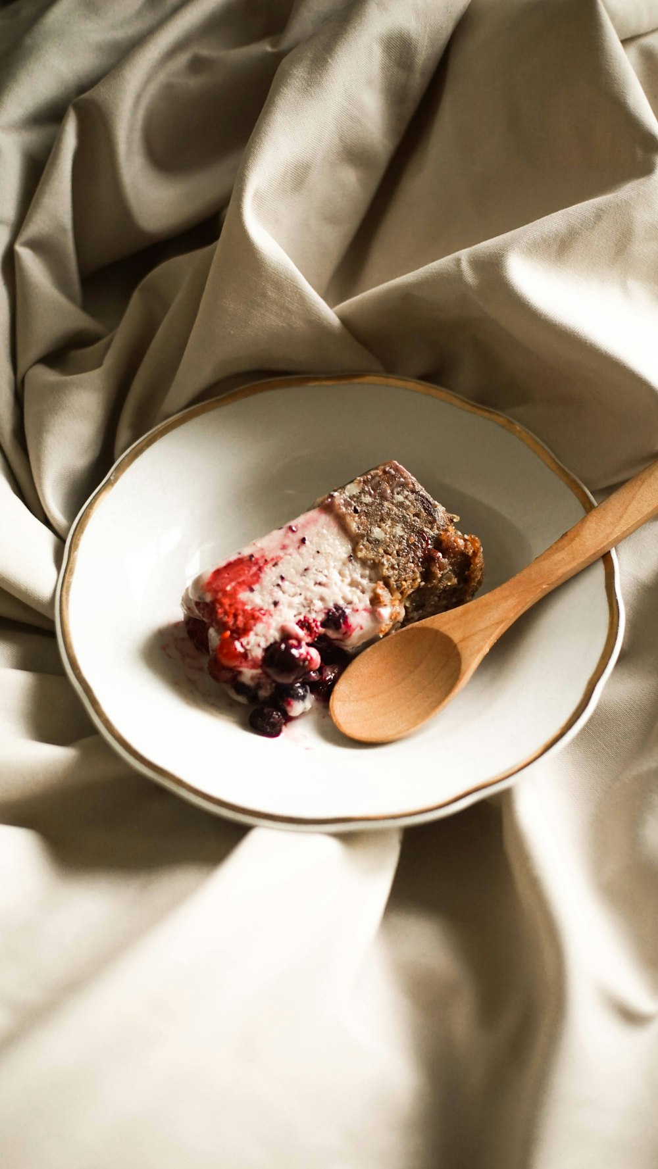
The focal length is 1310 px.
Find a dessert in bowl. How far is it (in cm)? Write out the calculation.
Pixel: (328, 592)
Opposite edges: (208, 669), (449, 512)
Size in the image = √((449 − 208)² + (669 − 512)²) = 288 px
Physical size ≈ 11.4 cm
Distance = focal length × physical size ÷ size in the image = 1310 × 11.4 ÷ 288 = 51.9 cm
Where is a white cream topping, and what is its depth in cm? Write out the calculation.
Pixel: (304, 592)
Opposite edges: (208, 631), (370, 568)
Size in the image = √((370 − 208)² + (631 − 568)²) = 174 px
Physical size ≈ 6.8 cm
Distance = focal length × physical size ÷ size in the image = 1310 × 6.8 ÷ 174 = 51.2 cm
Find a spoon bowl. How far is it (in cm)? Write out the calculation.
Pixel: (399, 681)
Opposite edges: (338, 727), (455, 642)
Size in the image = √((455 − 338)² + (727 − 642)²) = 145 px
Physical size ≈ 5.6 cm
Distance = focal length × physical size ÷ size in the image = 1310 × 5.6 ÷ 145 = 50.6 cm
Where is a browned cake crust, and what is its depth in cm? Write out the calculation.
Pixel: (408, 540)
Opposite edges: (352, 481), (463, 601)
Size in the image = √((463 − 352)² + (601 − 481)²) = 163 px
Physical size ≈ 6.6 cm
Distance = focal length × physical size ÷ size in the image = 1310 × 6.6 ÷ 163 = 53.0 cm
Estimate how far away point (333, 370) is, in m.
0.58
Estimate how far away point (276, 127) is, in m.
0.56
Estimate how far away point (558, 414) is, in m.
0.57
